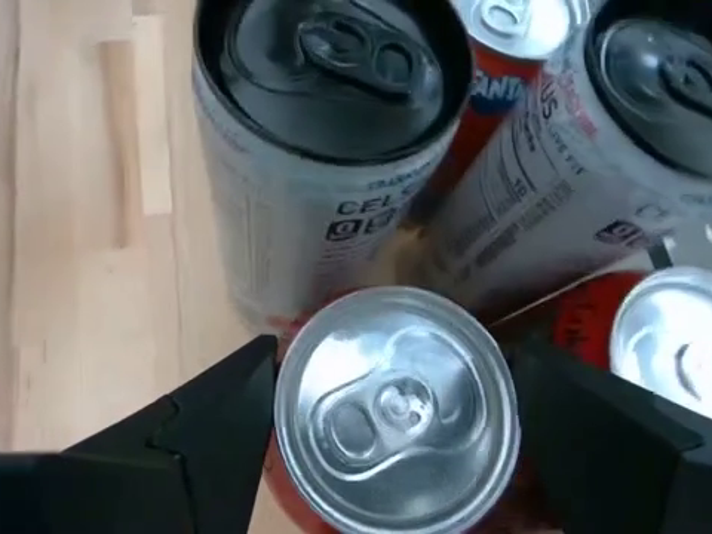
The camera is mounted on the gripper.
**Question:** closer one? the tall silver can at pixel column 315, row 135 / the surface at column 653, row 278
**Answer:** In the comparison between the tall silver can at pixel column 315, row 135 and the surface at column 653, row 278, the closer to the camera is the tall silver can at pixel column 315, row 135.

**Question:** Could you check if the surface at column 638, row 475 is closer to the camera than 3 cm?
**Answer:** no

**Question:** Would you say the surface at column 242, row 71 or the surface at column 683, row 36 is farther from the camera?
**Answer:** Of the surface at column 242, row 71 and the surface at column 683, row 36, the one farther from the camera is the surface at column 683, row 36.

**Question:** what depth is the surface at column 328, row 199 at
Report lengths in cm.
**Answer:** From the lens, the surface at column 328, row 199 is about 9.3 cm away.

**Question:** What's the camera's distance to the surface at column 39, row 306 in cm?
**Answer:** The estimated depth of the surface at column 39, row 306 from the camera is 34.7 cm.

**Question:** What's the depth of the surface at column 203, row 316 in this frame in cm?
**Answer:** In this image, the depth of the surface at column 203, row 316 is roughly 36.6 cm.

**Question:** How far apart, point to point, are the surface at column 683, row 36 and the tall silver can at pixel column 315, row 135 in cm?
**Answer:** distance from the surface at column 683, row 36 to the tall silver can at pixel column 315, row 135 is roughly 9.2 cm

**Question:** Find the distance between the surface at column 242, row 71 and the surface at column 638, row 475. Report lengths in cm.
**Answer:** Measured point to point, the surface at column 242, row 71 and the surface at column 638, row 475 are 8.9 cm apart.

